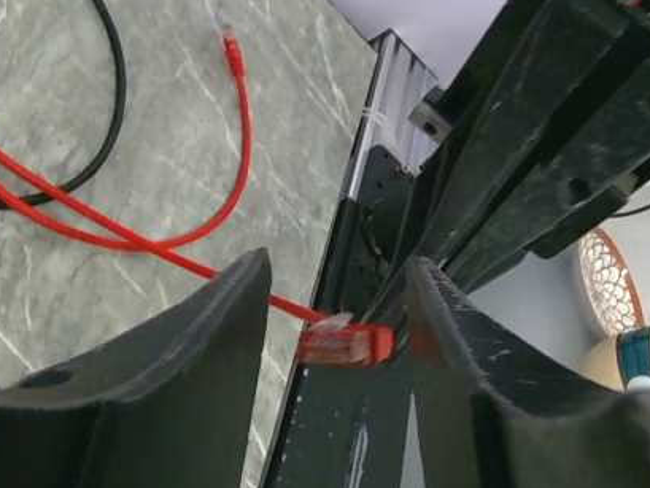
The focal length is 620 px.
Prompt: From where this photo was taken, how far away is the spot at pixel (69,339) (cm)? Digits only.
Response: 34.8

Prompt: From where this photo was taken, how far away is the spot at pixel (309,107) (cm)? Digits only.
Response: 56.7

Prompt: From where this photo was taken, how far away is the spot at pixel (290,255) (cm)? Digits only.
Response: 48.9

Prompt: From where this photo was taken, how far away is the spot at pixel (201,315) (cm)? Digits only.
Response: 10.5

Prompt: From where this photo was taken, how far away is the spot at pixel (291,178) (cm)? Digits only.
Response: 51.7

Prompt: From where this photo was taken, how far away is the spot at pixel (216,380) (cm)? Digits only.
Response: 10.1

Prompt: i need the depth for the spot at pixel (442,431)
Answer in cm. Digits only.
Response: 7.6

